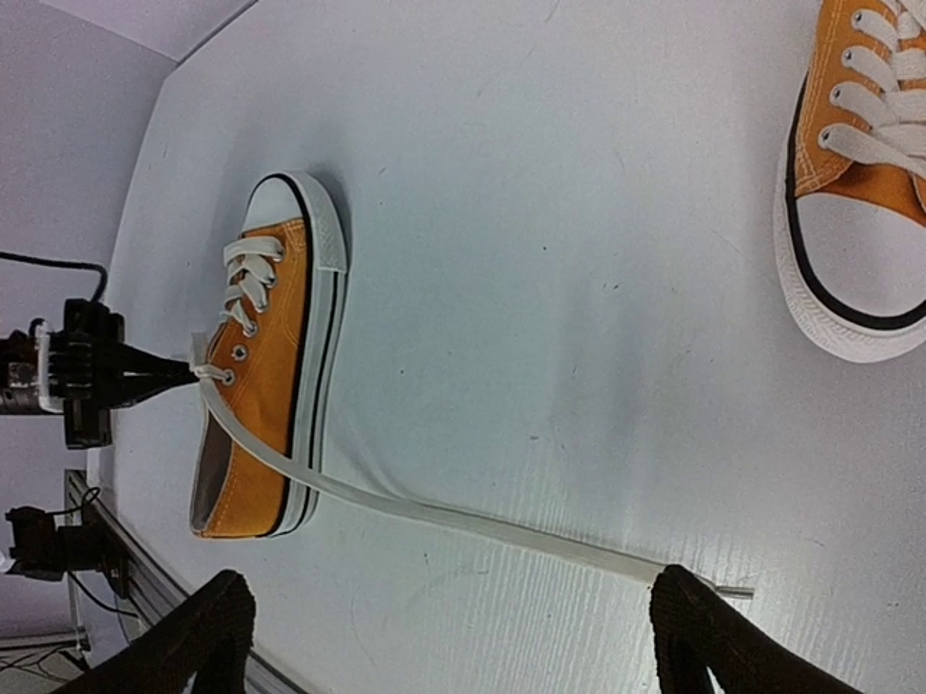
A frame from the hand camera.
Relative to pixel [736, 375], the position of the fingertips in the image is lower.
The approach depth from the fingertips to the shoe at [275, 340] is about 19.9cm.
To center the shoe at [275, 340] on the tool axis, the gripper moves 10.8cm to the left and 3.7cm down.
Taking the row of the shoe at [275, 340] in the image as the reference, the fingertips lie below it.
